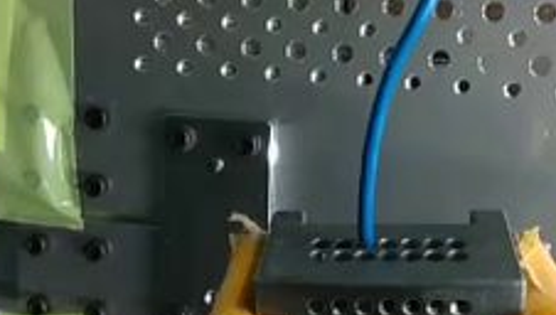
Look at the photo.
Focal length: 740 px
[request] Could you tell me how far apart the spot at 183,291 and the spot at 311,183 really are in cm? Roughly is fine.
[reply] Taking depth into account, the spot at 183,291 and the spot at 311,183 are 8 cm apart.
[request] Could you tell me how far apart the spot at 188,38 and the spot at 426,107 really are in cm? Roughly is fine.
[reply] Taking depth into account, the spot at 188,38 and the spot at 426,107 are 11 cm apart.
[request] Could you tell me how far apart the spot at 389,178 and the spot at 195,232 really are in cm? Roughly is fine.
[reply] Taking depth into account, the spot at 389,178 and the spot at 195,232 are 9 cm apart.
[request] The spot at 389,178 — depth in cm? Roughly is fine.
[reply] The spot at 389,178 is at a depth of 31 cm.
[request] Does the gap between the lens and the spot at 97,306 exceed 70 cm?
[reply] no
[request] Say the depth of the spot at 183,291. (in cm) Roughly is fine.
[reply] Measured from the camera, the spot at 183,291 is 34 cm away.
